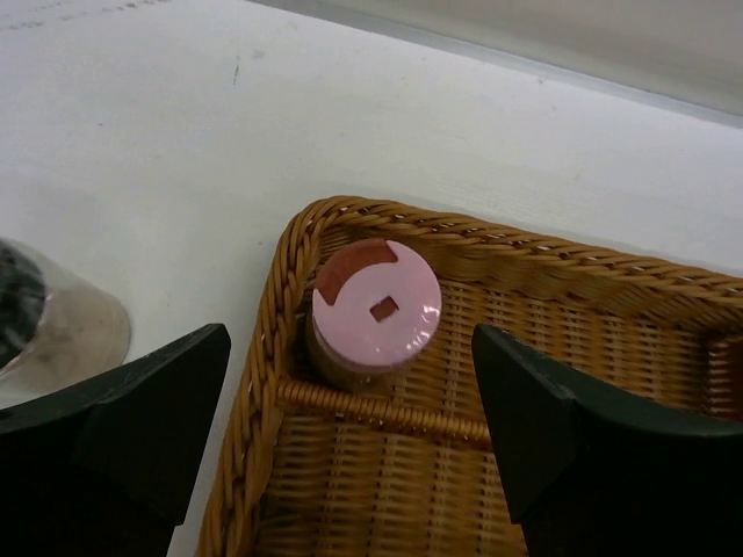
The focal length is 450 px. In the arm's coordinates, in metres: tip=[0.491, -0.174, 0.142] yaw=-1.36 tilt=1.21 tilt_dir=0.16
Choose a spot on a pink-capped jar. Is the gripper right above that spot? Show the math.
Pink-capped jar: pixel (375, 316)
Where the gripper would land: (345, 341)
Gap right in the picture ≈ 0.010 m
Gap up in the picture ≈ 0.009 m
Picture right, in the arm's axes = (cos(yaw), sin(yaw)) = (cos(-1.36), sin(-1.36)) = (0.209, -0.978)
Picture up, in the arm's axes = (-sin(yaw), cos(yaw)) = (0.978, 0.209)
Move = gap right * picture right + gap up * picture up = 0.010 * (0.209, -0.978) + 0.009 * (0.978, 0.209) = (0.011, -0.008) m
Target = tip + move = (0.491, -0.174) + (0.011, -0.008) = (0.502, -0.182) m
Distance to move = sqrt(0.011^2 + (-0.008)^2) = 0.014 m
Lined up (within 0.02 m)? 0.014 < 0.02, so yes
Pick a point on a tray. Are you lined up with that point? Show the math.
Tray: pixel (329, 472)
Where the gripper would land: (345, 341)
Gap right in the picture ≈ 0.002 m
Gap up in the picture ≈ -0.051 m
Picture right, in the arm's axes = (cos(yaw), sin(yaw)) = (cos(-1.36), sin(-1.36)) = (0.209, -0.978)
Picture up, in the arm's axes = (-sin(yaw), cos(yaw)) = (0.978, 0.209)
Move = gap right * picture right + gap up * picture up = 0.002 * (0.209, -0.978) + (-0.051) * (0.978, 0.209) = (-0.049, -0.013) m
Target = tip + move = (0.491, -0.174) + (-0.049, -0.013) = (0.442, -0.187) m
Distance to move = sqrt((-0.049)^2 + (-0.013)^2) = 0.051 m
Lined up (within 0.02 m)? 0.051 >= 0.02, so no
